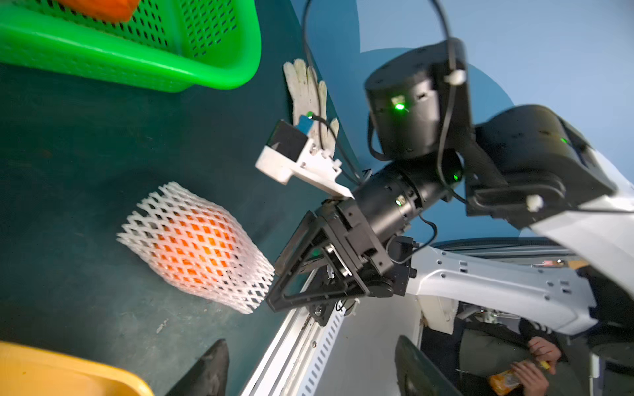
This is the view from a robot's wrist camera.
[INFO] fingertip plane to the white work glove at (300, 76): 0.403 m.
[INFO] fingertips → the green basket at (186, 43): 0.308 m.
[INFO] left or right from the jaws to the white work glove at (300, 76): Left.
